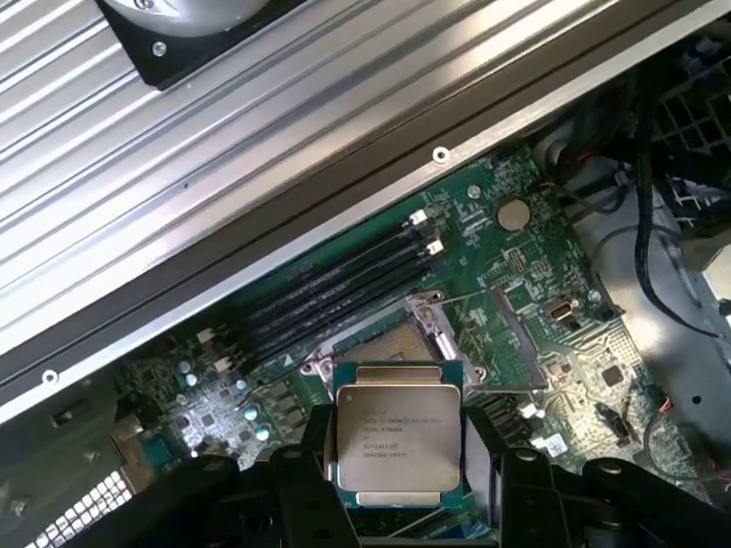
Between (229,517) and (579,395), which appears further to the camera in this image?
(579,395)

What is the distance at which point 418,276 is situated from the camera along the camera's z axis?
28.3cm

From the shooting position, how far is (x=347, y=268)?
0.937 feet

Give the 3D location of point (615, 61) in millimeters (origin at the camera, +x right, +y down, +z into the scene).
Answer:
(73, -64, 130)

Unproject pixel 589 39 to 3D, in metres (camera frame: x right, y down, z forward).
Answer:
(0.065, -0.070, 0.129)

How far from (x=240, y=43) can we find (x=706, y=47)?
268 millimetres

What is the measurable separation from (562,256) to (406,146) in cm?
19.3

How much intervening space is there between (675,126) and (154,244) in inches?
13.10

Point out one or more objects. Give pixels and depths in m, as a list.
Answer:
- cpu [395,434]: 0.139 m
- socket [395,340]: 0.285 m

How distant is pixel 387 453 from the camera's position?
0.138 meters

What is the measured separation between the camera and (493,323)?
11.37 inches

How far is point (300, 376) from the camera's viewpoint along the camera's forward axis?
29.3 cm

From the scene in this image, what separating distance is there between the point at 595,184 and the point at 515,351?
125 mm

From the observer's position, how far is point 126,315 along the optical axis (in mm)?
137

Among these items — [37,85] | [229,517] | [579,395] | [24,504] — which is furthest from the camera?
[37,85]

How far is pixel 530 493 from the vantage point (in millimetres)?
85

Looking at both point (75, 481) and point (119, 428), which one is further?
point (119, 428)

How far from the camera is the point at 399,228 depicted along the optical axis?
0.922ft
